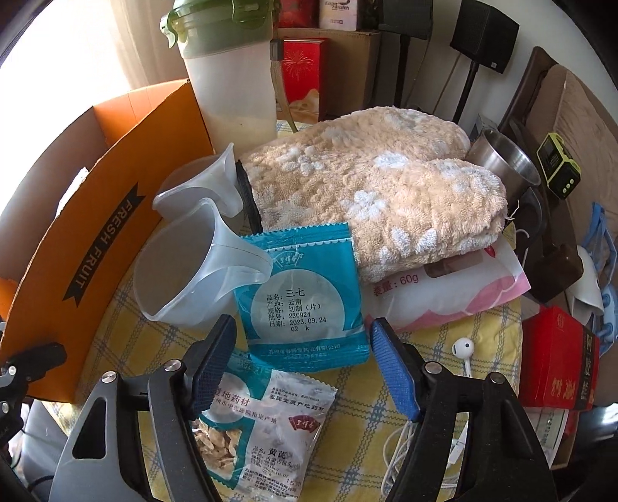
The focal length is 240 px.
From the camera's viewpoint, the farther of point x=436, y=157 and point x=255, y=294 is point x=436, y=157.
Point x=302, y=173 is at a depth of 15.0 cm.
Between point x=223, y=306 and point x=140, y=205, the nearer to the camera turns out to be point x=223, y=306.
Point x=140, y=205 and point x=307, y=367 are 16.4 cm apart.
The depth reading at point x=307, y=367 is 11.3 cm.
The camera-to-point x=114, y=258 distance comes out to 14.0 cm.
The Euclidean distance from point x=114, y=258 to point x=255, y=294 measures 12.3 cm.
